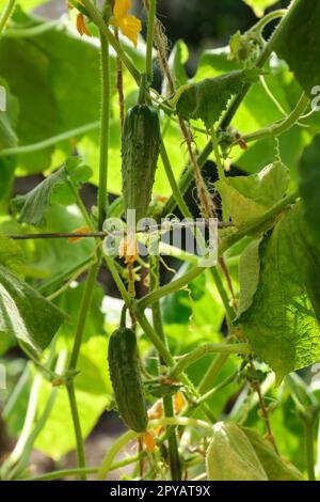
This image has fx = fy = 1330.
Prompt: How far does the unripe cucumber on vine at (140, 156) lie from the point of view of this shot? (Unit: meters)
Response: Approximately 1.089 m

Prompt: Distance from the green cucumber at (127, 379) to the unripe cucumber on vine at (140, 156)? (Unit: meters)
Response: Approximately 0.192 m

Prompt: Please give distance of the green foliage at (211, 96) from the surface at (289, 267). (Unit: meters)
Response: Approximately 0.155 m

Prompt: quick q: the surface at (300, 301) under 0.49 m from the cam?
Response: Nope

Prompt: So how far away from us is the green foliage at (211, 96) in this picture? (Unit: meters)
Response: Approximately 1.064 m

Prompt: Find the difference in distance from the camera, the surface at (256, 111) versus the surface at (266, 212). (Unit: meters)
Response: Approximately 0.422 m

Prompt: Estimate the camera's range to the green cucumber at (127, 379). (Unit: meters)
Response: Approximately 1.132 m

